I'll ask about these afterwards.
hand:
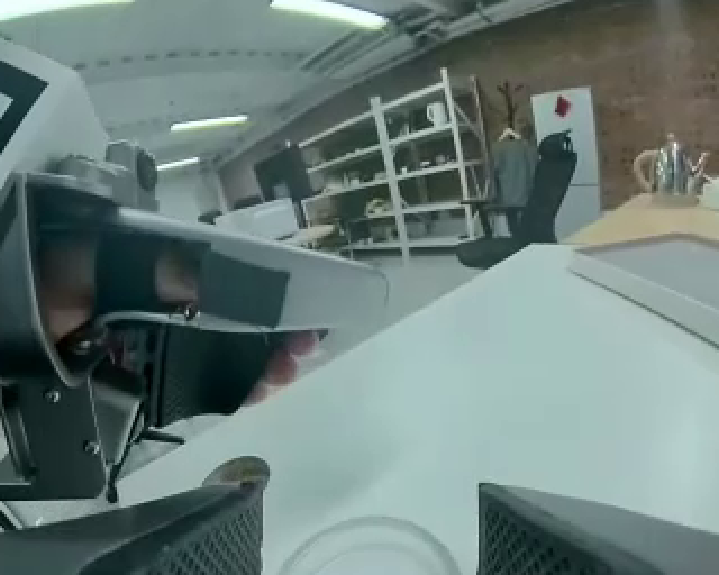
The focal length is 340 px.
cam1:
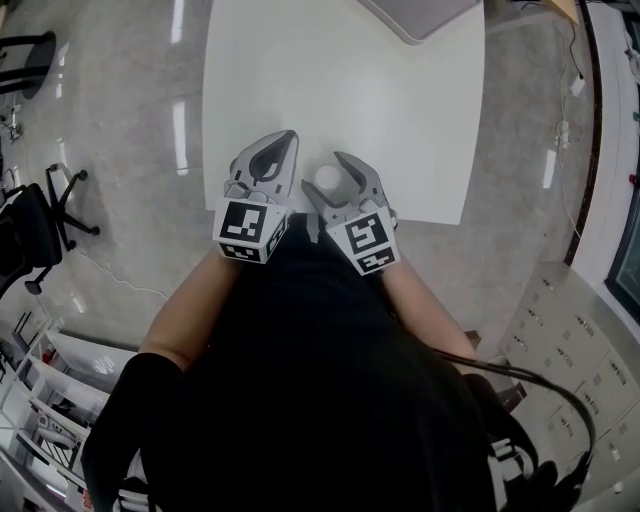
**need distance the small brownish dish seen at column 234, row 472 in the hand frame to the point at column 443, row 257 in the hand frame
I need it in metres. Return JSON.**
{"result_m": 3.84}

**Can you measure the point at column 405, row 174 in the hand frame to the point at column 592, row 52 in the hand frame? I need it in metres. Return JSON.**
{"result_m": 2.34}

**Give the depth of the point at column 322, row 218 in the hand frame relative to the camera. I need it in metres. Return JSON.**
{"result_m": 5.27}

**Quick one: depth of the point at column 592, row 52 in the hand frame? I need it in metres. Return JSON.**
{"result_m": 2.55}

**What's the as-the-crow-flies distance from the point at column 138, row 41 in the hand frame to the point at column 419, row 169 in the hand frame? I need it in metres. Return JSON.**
{"result_m": 3.17}

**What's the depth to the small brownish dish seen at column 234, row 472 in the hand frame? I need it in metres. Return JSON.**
{"result_m": 0.24}

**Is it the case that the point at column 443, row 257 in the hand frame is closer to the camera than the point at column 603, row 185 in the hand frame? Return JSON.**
{"result": false}

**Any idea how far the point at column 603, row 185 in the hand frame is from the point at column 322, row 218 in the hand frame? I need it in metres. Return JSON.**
{"result_m": 3.78}

